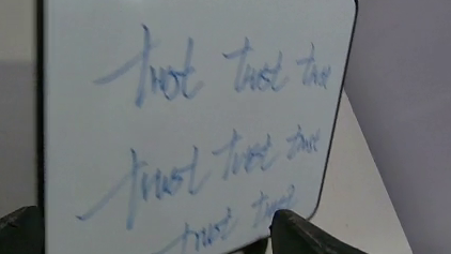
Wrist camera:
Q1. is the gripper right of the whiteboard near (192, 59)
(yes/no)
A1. No.

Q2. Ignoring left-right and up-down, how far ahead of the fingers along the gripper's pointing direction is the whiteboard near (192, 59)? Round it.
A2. 0.21 m.

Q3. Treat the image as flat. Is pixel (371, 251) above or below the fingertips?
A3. Below.

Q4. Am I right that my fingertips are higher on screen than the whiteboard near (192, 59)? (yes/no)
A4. No.

